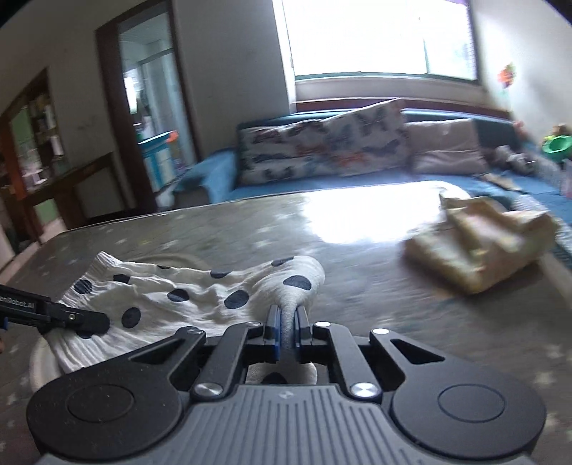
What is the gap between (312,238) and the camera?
423mm

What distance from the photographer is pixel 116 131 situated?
1987mm

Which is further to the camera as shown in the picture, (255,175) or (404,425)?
(255,175)

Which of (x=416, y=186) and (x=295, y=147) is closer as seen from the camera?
(x=416, y=186)

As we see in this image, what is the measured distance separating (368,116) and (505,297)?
171.1 cm

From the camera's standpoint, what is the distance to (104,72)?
5.389 ft

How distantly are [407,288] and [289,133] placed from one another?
164.1 cm

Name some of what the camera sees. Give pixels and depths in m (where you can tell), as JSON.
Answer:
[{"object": "folded pale yellow cloth", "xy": [482, 246], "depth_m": 0.274}, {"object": "grey cushion", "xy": [447, 149], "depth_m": 1.589}, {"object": "blue sofa", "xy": [286, 185]}, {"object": "butterfly cushion", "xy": [321, 149], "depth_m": 1.706}]

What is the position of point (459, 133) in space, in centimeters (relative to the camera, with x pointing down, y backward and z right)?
(-88.1, -157.0, 128.0)

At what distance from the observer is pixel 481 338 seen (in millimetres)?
214

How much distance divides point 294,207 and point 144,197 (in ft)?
8.261

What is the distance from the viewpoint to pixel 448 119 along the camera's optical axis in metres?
1.651

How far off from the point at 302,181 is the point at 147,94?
11.777 feet

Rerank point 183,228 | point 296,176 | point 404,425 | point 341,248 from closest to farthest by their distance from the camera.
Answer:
point 404,425, point 341,248, point 183,228, point 296,176

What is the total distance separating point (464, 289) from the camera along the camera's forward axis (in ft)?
0.881

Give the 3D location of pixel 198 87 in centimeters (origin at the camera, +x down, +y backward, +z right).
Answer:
(-133.2, -178.0, -75.8)

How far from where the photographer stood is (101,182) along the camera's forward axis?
2.217m

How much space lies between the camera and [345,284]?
32.1cm
